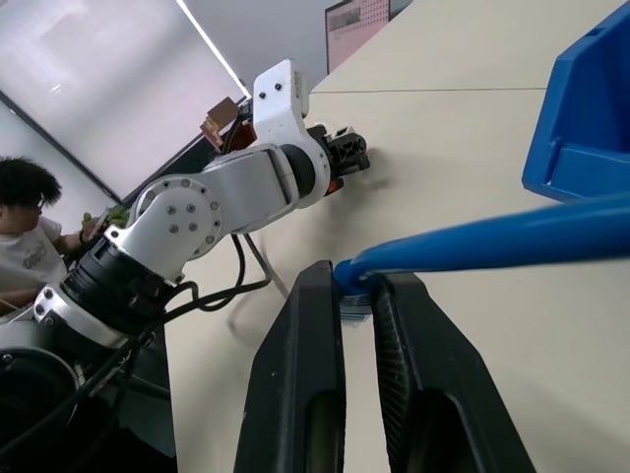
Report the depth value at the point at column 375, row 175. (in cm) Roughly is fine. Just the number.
37
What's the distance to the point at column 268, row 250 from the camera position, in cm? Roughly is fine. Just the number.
38
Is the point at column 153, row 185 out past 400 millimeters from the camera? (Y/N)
N
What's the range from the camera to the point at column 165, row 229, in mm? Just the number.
239
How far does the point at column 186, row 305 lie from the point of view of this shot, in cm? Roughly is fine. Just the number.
30
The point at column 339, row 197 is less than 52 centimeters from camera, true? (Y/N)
Y
